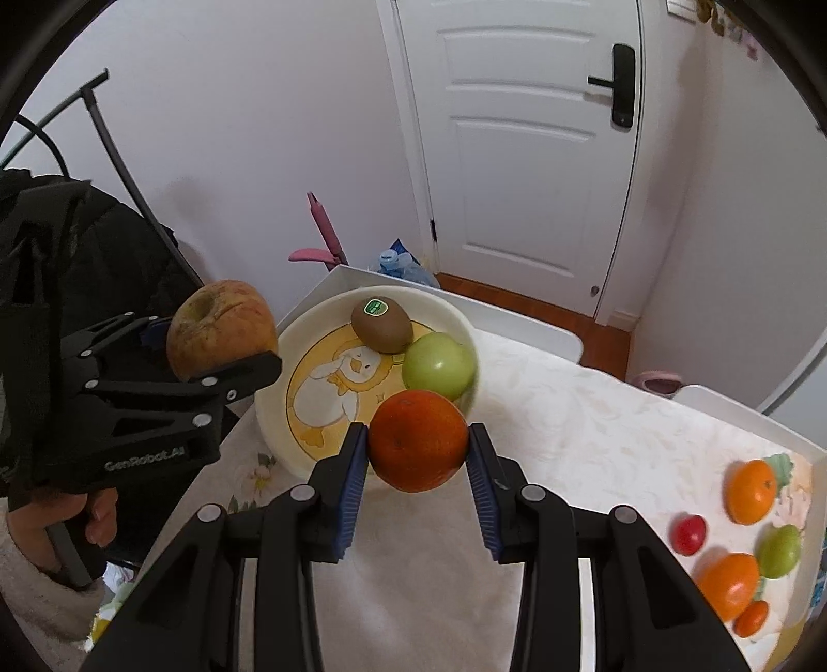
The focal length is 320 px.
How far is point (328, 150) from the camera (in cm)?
75.9
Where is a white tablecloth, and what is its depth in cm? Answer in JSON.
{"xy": [569, 414], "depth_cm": 23.8}
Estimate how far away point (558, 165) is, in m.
0.822
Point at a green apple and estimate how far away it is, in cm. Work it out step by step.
Location: (440, 366)
Edge pixels: (403, 354), (475, 374)
Span in the image = √((475 - 403)² + (374 - 354)²) = 75 px
Physical span ≈ 5.6 cm
Distance = focal length × physical span / span in the image = 320 × 5.6 / 75 = 23.9 cm
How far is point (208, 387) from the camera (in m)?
0.113
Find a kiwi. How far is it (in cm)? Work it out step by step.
Location: (381, 327)
Edge pixels: (362, 343), (402, 308)
Span in the image = √((402 - 362)² + (343 - 308)²) = 53 px
Physical span ≈ 4.8 cm
Distance = focal length × physical span / span in the image = 320 × 4.8 / 53 = 29.0 cm
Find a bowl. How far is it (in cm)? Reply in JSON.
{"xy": [321, 321], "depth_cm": 31.6}
